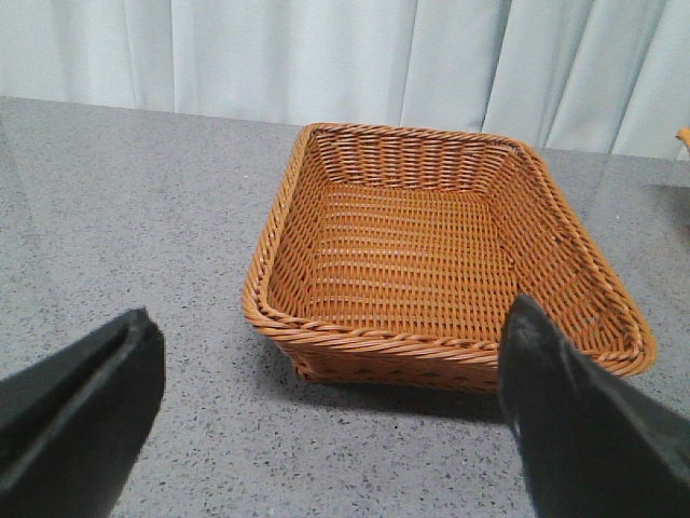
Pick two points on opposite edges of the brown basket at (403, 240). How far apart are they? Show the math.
True size ~ 24.2 cm
Edge pixels: (257, 248), (610, 268)
Size in pixels = sqrt((610 - 257)**2 + (268 - 248)**2) = 354 px
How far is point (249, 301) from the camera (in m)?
0.301
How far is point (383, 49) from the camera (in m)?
0.692
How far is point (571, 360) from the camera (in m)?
0.084
